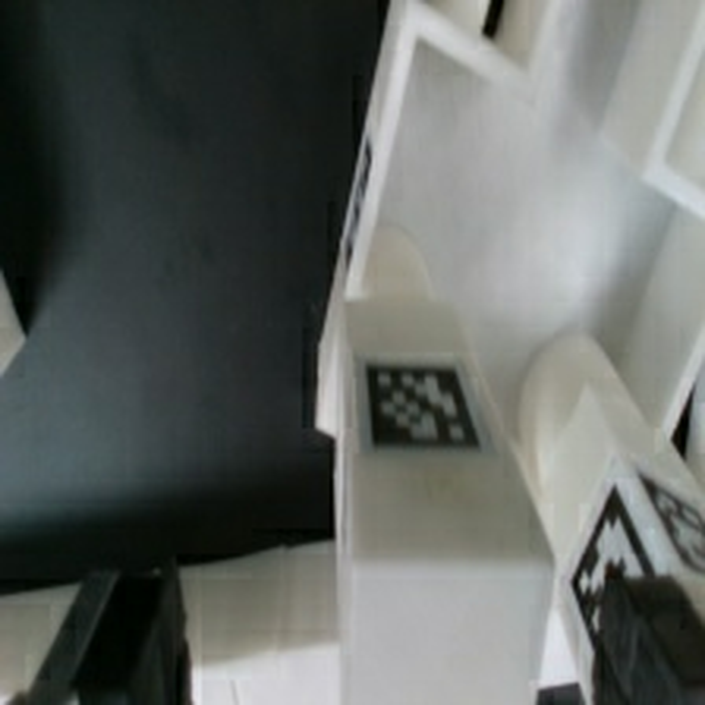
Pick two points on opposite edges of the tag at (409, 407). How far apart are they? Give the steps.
True size: about 1.9 cm
Opposite edges: (369, 407), (467, 407)
Size in pixels = 467 - 369 = 98 px
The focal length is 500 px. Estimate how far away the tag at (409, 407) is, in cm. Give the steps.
Depth = focal length * true size / size in pixels = 500 * 1.9 / 98 = 9.7 cm
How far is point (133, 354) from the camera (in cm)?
16.8
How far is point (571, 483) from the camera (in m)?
0.139
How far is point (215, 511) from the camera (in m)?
0.185
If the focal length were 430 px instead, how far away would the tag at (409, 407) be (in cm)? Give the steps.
Depth = focal length * true size / size in pixels = 430 * 1.9 / 98 = 8.3 cm
